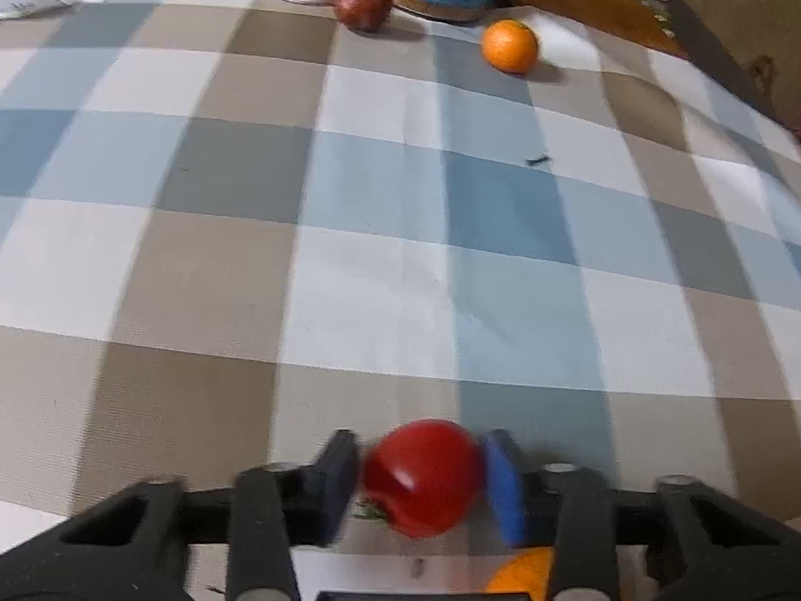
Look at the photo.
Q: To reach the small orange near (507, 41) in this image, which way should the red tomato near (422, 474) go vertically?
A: Up
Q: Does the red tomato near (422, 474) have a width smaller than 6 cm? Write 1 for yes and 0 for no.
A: 1
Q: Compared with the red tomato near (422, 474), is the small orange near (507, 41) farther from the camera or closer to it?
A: Farther
